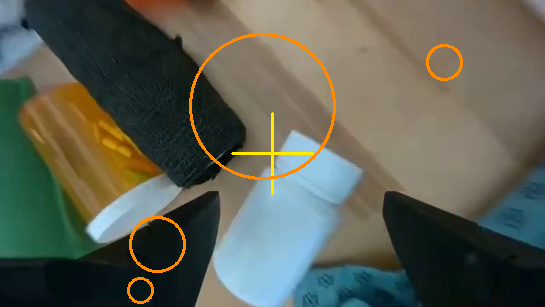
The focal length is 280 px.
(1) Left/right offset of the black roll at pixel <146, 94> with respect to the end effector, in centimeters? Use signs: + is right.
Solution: -5.8
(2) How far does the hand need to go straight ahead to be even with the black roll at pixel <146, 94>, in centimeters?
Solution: 0.7
